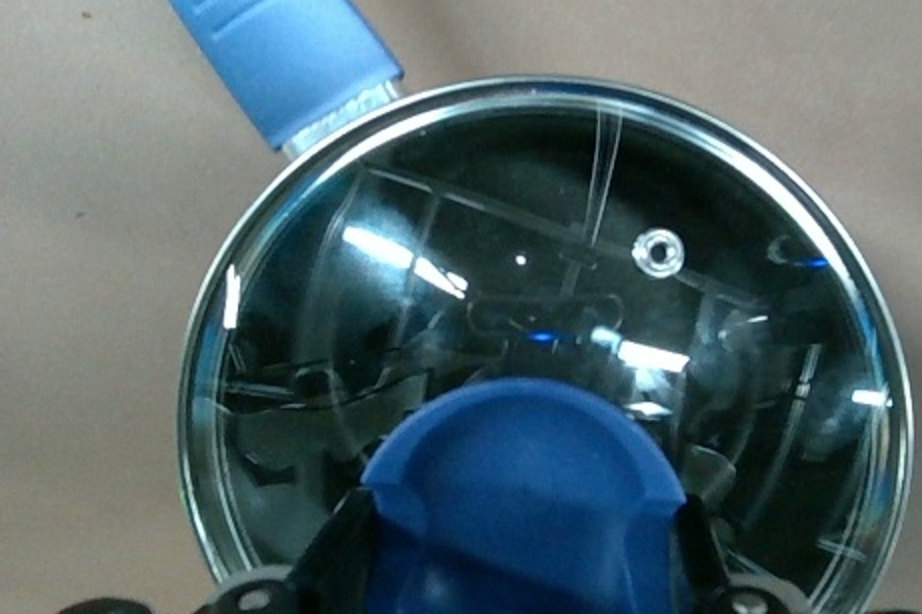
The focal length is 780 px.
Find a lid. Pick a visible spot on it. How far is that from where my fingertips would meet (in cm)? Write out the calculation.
Where the fingertips would meet: pixel (523, 559), depth ~ 16.4 cm
Lid: pixel (587, 237), depth ~ 17.4 cm
Ahead = object depth - fingertip depth = 17.4 - 16.4 = 1.0 cm
Right of the fingertips ~ 1.4 cm
Down from the fingertips ~ -6.9 cm
Total distance = sqrt(ahead**2 + right**2 + down**2) = sqrt(1.0**2 + 1.4**2 + (-6.9)**2) = 7.1 cm
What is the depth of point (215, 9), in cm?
16.9
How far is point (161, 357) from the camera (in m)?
0.274
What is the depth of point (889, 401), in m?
0.173
